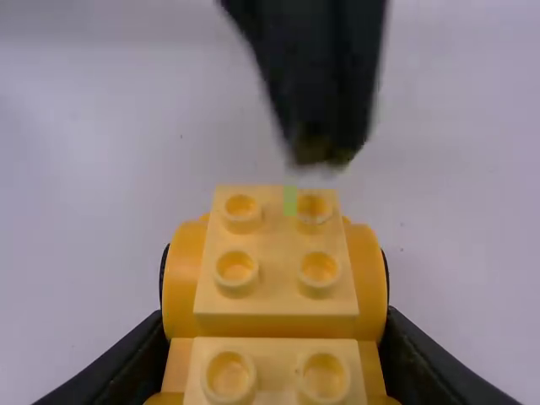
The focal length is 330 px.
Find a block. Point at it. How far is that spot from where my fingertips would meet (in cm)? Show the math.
Where the fingertips would meet: at (273, 327), depth ≈ 9.5 cm
Block: at (233, 370), depth ≈ 5.8 cm
Ahead = object depth - fingertip depth = 5.8 - 9.5 = -3.7 cm
Right of the fingertips ≈ -0.7 cm
Down from the fingertips ≈ -0.6 cm
Distance = √(ahead² + right² + down²) = √((-3.7)² + (-0.7)² + (-0.6)²) = 3.8 cm
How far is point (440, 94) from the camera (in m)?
0.188
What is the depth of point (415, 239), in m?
0.125
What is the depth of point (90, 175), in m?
0.147
